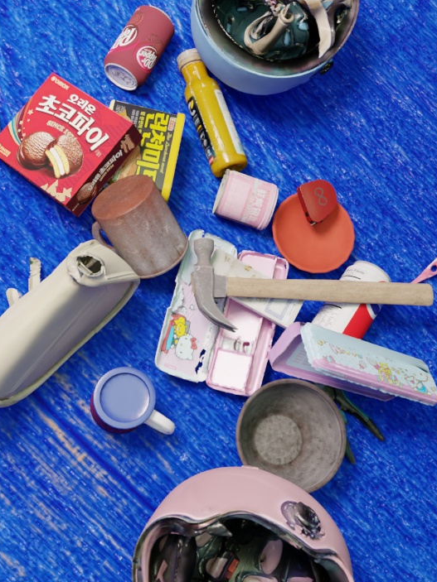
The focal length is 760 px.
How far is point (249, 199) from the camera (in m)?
1.025
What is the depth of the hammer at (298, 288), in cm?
100.3
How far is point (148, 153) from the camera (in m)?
0.998
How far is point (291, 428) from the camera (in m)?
0.952
